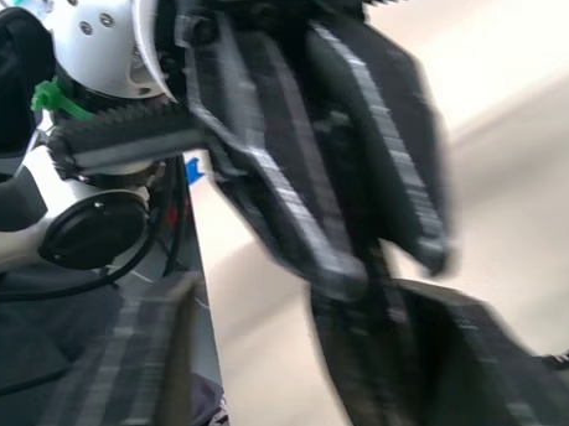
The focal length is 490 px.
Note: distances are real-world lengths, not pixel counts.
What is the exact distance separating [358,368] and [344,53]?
0.05m

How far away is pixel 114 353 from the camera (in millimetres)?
65

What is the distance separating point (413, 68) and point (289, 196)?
0.04 metres

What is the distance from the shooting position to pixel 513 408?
2.38 inches

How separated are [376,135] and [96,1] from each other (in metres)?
0.16

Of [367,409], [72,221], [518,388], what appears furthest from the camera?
[72,221]

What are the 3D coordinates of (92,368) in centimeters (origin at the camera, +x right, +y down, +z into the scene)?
(-2.6, 2.1, 6.3)

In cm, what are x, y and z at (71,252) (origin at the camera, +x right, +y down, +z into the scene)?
(-12.3, 2.3, 27.4)

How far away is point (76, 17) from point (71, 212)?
4.38 inches

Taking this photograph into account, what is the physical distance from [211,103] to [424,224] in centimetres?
4.5

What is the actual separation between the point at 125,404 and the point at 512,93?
358 mm

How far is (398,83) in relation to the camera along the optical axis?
0.08 m

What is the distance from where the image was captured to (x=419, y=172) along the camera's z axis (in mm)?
69

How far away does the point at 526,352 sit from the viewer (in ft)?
0.22

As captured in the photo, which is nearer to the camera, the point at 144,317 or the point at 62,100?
the point at 144,317

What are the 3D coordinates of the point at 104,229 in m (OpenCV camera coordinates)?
(-0.104, 0.010, 0.277)

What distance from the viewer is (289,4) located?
0.316ft

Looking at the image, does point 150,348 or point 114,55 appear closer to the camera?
point 150,348

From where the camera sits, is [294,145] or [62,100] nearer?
[294,145]

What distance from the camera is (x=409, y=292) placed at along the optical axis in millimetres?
80

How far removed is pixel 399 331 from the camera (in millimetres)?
79

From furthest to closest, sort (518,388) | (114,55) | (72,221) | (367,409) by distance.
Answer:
(72,221), (114,55), (367,409), (518,388)

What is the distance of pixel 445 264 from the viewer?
7.0cm
